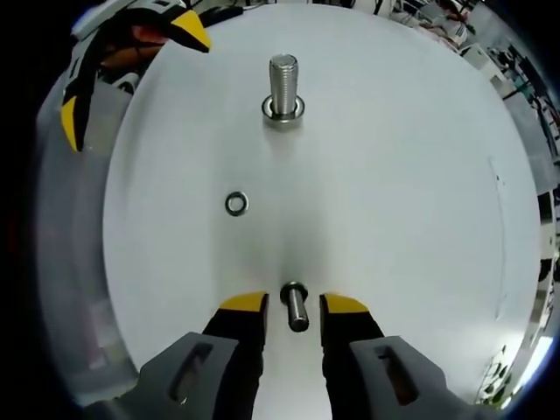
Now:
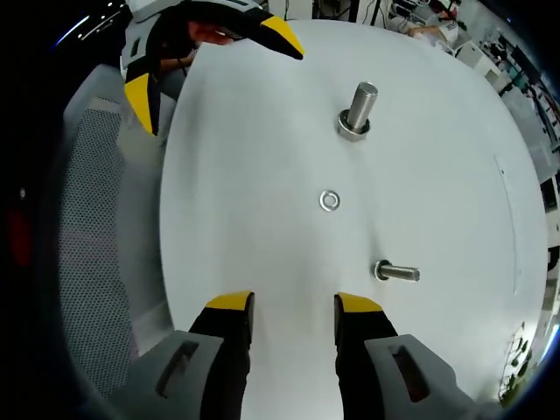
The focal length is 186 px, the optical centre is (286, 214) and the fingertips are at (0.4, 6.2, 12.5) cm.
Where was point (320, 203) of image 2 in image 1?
[225, 205]
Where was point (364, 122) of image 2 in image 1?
[292, 106]
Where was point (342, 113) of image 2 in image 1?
[267, 99]
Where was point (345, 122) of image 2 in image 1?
[270, 110]
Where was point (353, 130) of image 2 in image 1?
[281, 118]
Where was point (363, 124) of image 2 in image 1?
[292, 109]
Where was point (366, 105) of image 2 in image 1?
[286, 83]
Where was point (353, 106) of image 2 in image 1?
[274, 88]
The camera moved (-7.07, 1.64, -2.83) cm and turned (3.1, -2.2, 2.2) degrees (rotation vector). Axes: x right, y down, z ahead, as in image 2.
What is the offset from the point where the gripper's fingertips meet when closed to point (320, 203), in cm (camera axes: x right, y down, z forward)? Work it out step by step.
Same point in image 1: (225, 205)
Lens distortion: small
Corrected for the turn = (225, 205) rotated by (-3.1, 2.2, -2.2) degrees = (233, 217)
Shift in x = 233 - 320 = -87 px
Pixels from centre = 233 - 286 = -53 px
Depth = (focal length * move right - pixels from centre * move ahead) / shift = (186 * (-7.07) - (-53) * (-2.83)) / (-87) = (-1315.02 - 149.99) / (-87) = -1465.01 / (-87) = 16.8 cm
Right of the camera = (x - centre x) * depth / focal length = (320 - 286) * 16.8 / 186 = 3.1 cm
Down from the camera = (y - centre y) * depth / focal length = (203 - 214) * 16.8 / 186 = -1.0 cm
From the fingertips = (right, down, depth) - fingertips = (3.1, -1.0, 16.8) - (0.4, 6.2, 12.5) = (2.7, -7.2, 4.3) cm
Is that point where the fingertips would close? no
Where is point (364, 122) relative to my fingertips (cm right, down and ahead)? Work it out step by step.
Same point in image 1: (292, 106)
Lens distortion: too large to triangulate
Depth by eye: about 15.7 cm
Right of the camera: about 7.8 cm
Down from the camera: about -9.2 cm
From the fingertips = (right, down, depth) - fingertips = (7.8, -9.2, 15.7) - (0.4, 6.2, 12.5) = (7.4, -15.4, 3.2) cm
Is that point where the fingertips would close? no
